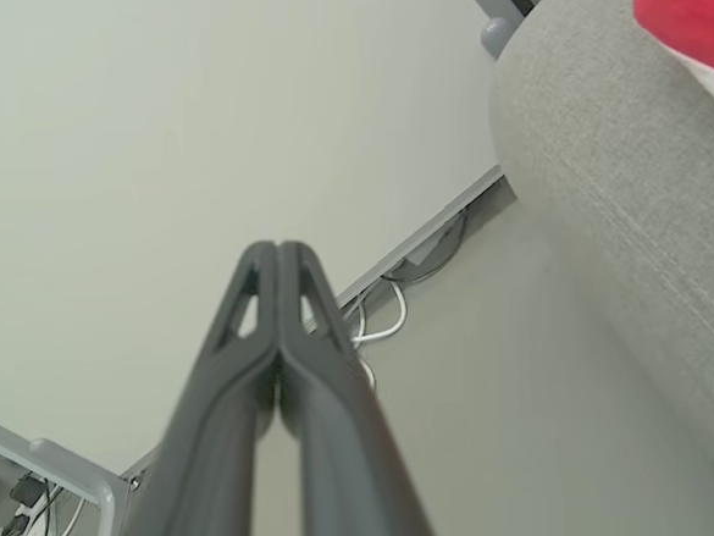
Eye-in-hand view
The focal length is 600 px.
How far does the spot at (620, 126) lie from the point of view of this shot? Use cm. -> 30.4
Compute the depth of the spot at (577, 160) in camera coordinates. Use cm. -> 33.0
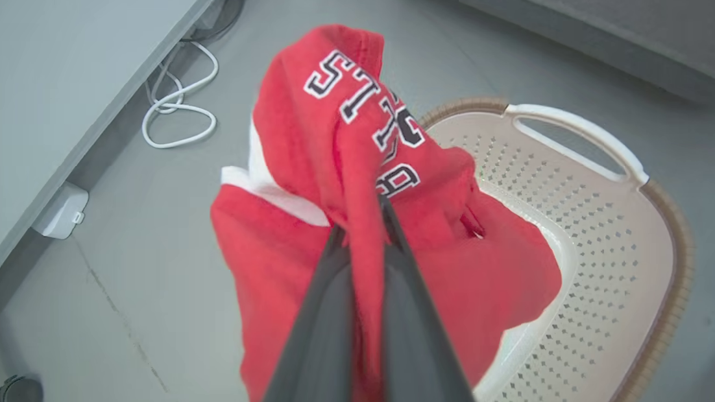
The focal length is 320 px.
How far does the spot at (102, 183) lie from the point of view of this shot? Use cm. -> 57.6
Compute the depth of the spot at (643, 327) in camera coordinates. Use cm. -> 20.3
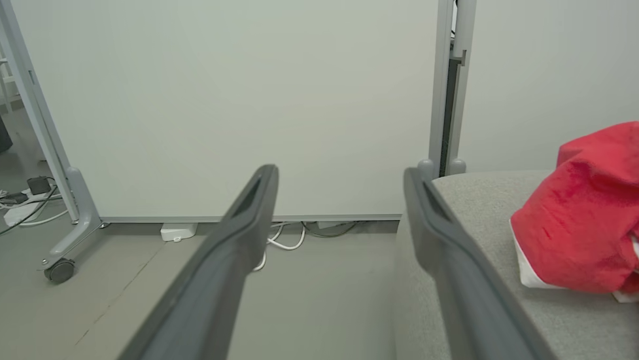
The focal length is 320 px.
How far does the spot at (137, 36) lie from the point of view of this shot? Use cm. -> 71.9
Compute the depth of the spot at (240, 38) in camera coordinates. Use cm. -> 69.4
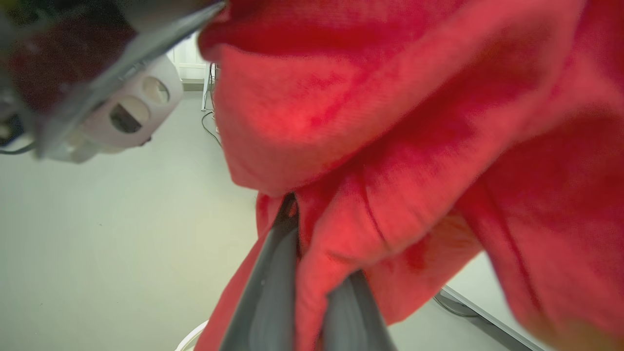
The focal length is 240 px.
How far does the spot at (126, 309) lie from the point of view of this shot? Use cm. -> 51.0
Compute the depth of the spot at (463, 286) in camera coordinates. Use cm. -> 63.1
